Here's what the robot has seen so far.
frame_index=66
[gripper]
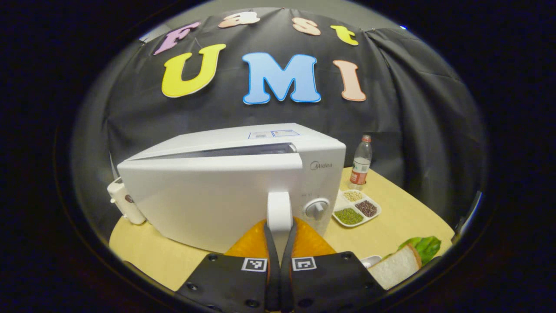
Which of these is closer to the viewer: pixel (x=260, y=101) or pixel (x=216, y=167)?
pixel (x=216, y=167)
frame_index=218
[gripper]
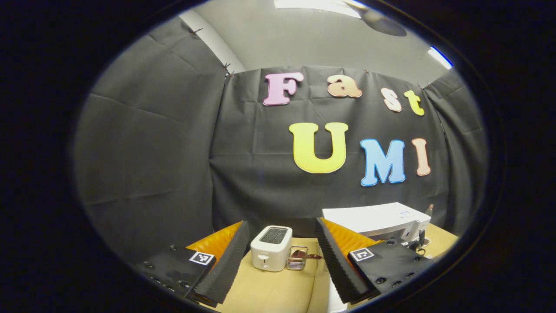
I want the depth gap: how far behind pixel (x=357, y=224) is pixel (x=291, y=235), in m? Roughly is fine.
0.13
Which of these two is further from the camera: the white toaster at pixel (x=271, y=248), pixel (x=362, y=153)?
pixel (x=362, y=153)
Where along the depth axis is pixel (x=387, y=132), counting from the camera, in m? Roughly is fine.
0.70
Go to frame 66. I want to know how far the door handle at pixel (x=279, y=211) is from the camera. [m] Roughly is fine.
0.12
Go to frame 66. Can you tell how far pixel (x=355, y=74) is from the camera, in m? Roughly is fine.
0.55
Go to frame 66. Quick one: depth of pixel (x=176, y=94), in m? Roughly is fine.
0.43
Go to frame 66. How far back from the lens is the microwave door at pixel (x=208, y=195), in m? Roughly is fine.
0.14
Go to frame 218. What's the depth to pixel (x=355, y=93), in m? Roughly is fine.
0.76
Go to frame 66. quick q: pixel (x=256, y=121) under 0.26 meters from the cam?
No
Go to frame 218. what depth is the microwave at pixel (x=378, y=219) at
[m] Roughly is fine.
0.37
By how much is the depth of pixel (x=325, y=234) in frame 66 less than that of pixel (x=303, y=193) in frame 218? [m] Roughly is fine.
0.44
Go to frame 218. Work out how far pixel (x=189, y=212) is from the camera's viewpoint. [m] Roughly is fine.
0.59
